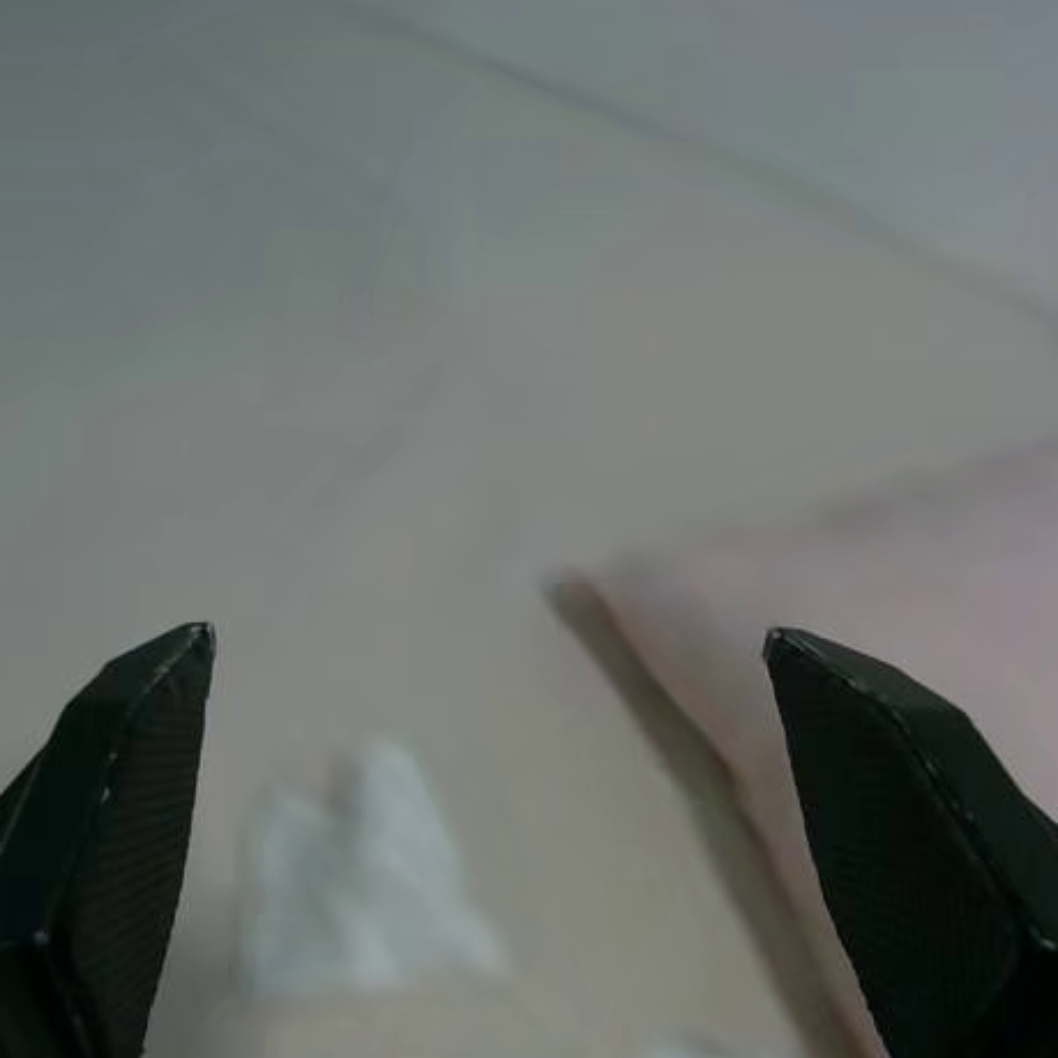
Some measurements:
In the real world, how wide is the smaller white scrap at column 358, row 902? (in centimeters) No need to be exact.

7 cm

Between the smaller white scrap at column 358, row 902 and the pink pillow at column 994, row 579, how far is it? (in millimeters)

240 mm

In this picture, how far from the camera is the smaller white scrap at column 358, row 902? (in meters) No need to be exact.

0.31 m

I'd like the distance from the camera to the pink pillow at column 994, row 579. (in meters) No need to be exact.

0.31 m

